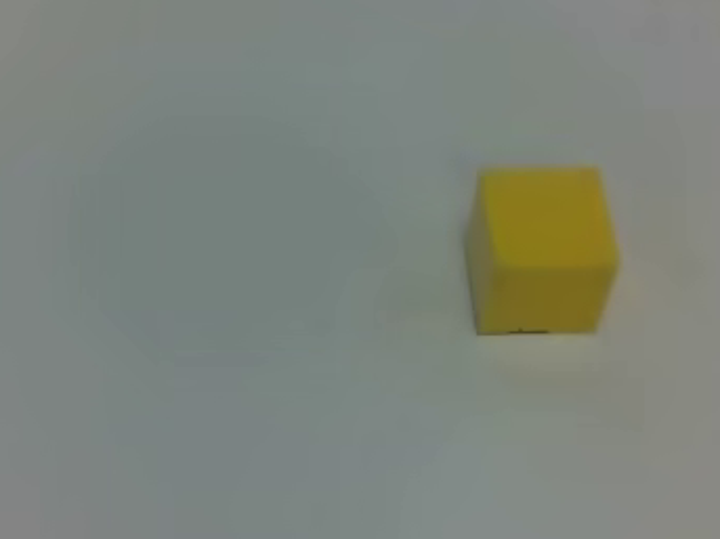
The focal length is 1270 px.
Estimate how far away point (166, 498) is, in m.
0.375
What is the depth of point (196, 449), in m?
0.385
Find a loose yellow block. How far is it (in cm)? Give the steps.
Position in the image: (544, 250)
Endpoints: (540, 169), (544, 332)
Size in the image = sqrt((544 - 540)^2 + (332 - 169)^2) = 163 px
Actual size: about 5.2 cm
Distance from the camera = focal length * actual size / size in the image = 1270 * 5.2 / 163 = 40.5 cm
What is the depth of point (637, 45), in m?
0.488
